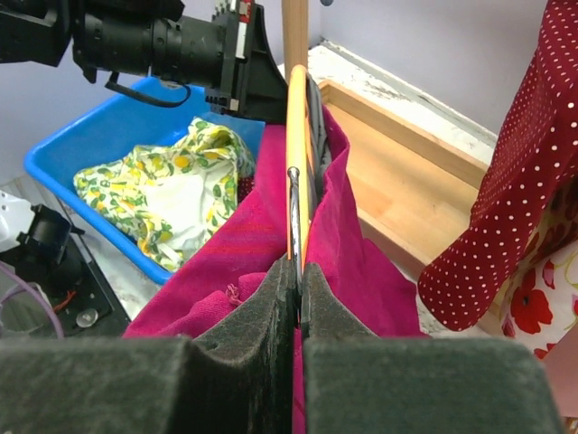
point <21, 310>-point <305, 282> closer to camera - Point <305, 282>.
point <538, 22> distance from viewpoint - 592 millimeters.
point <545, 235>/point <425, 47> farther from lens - Point <425, 47>.
